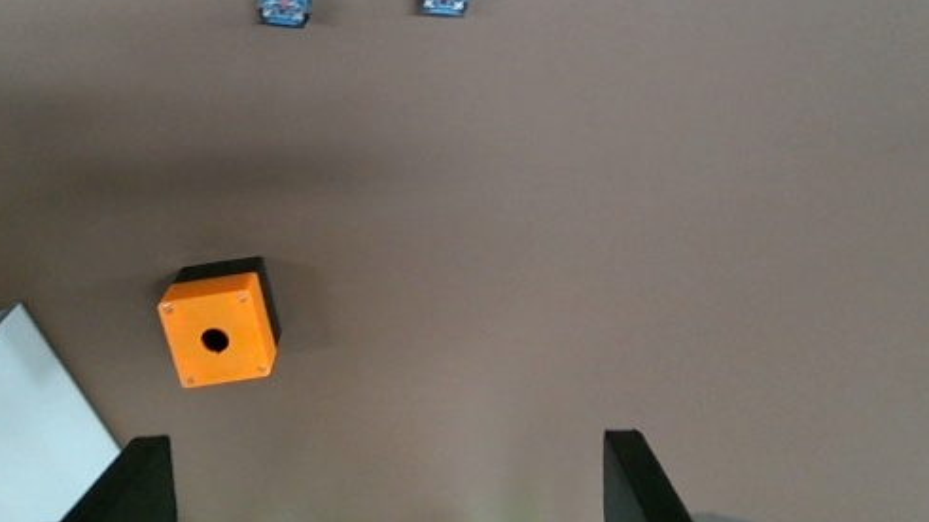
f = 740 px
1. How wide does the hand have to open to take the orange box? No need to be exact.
A grasp on the orange box requires a jaw opening of about 9 cm.
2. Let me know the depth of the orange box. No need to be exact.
The orange box lies at roughly 57 cm from the camera.
